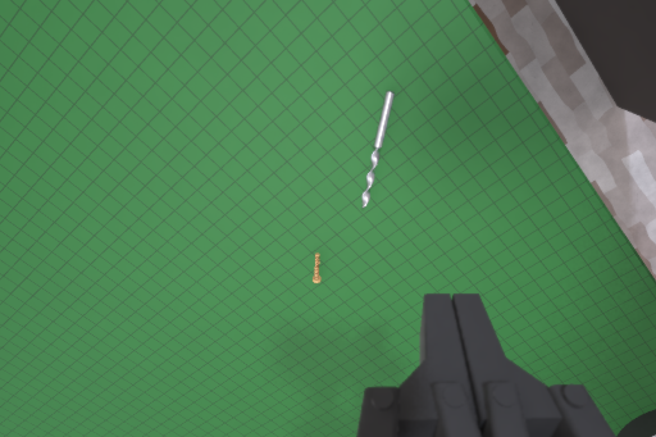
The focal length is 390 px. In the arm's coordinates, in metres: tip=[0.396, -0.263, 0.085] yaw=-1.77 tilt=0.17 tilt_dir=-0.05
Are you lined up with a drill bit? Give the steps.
Drill bit: pixel (378, 142)
Spot straight below the gripper: (412, 161)
Offset right in the image ~ -0.020 m
Offset up in the image ~ 0.014 m
Image right, in the arm's axes = (cos(yaw), sin(yaw)) = (cos(-1.77), sin(-1.77)) = (-0.198, -0.980)
Image up, in the arm's axes = (-sin(yaw), cos(yaw)) = (0.980, -0.198)
Move = offset right * image right + offset up * image up = -0.020 * (-0.198, -0.980) + 0.014 * (0.980, -0.198) = (0.018, 0.017) m
Target = tip + move = (0.396, -0.263) + (0.018, 0.017) = (0.414, -0.246) m
Length of the move = sqrt(0.018**2 + 0.017**2) = 0.025 m
Lined up (within 0.02 m)? 0.025 >= 0.02, so no
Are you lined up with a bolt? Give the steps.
Bolt: pixel (317, 276)
Spot straight below the gripper: (412, 161)
Offset right in the image ~ -0.061 m
Offset up in the image ~ -0.080 m
Image right, in the arm's axes = (cos(yaw), sin(yaw)) = (cos(-1.77), sin(-1.77)) = (-0.198, -0.980)
Image up, in the arm's axes = (-sin(yaw), cos(yaw)) = (0.980, -0.198)
Move = offset right * image right + offset up * image up = -0.061 * (-0.198, -0.980) + (-0.080) * (0.980, -0.198) = (-0.066, 0.076) m
Target = tip + move = (0.396, -0.263) + (-0.066, 0.076) = (0.330, -0.187) m
Length of the move = sqrt((-0.066)**2 + 0.076**2) = 0.101 m
Lined up (within 0.02 m)? 0.101 >= 0.02, so no
